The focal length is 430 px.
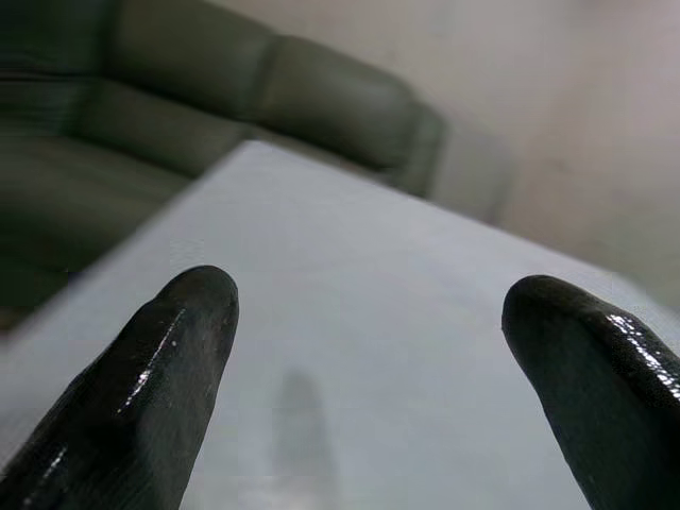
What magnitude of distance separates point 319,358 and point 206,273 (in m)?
0.162

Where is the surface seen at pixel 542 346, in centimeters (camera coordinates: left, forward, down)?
(-3.9, 8.7, 1.9)

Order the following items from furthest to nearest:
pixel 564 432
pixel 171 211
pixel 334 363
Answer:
pixel 171 211, pixel 334 363, pixel 564 432

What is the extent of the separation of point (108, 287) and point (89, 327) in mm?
37

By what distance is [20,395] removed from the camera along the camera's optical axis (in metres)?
0.151

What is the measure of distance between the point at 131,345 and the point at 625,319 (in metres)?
0.080

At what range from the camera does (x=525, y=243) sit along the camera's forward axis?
0.759 metres

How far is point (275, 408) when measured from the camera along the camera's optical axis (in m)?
0.197

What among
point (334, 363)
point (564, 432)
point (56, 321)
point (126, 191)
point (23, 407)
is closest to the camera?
point (564, 432)

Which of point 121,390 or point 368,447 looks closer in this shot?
point 121,390

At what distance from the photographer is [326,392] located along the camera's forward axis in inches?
8.73

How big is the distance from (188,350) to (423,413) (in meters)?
0.194

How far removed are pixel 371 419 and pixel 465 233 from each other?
1.771ft

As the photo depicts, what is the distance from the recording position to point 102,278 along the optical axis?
0.232 metres

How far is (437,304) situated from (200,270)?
1.050 feet

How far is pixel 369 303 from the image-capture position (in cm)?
33.8

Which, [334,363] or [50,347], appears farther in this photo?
[334,363]

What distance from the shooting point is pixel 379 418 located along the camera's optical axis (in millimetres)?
221

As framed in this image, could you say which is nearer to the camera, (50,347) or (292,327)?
(50,347)

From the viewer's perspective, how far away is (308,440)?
0.188 meters

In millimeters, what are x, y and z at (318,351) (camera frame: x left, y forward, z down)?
(17, 251, 56)

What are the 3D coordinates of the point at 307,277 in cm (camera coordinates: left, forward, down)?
(3.0, 33.5, 1.8)

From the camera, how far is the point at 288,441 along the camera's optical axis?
0.183m
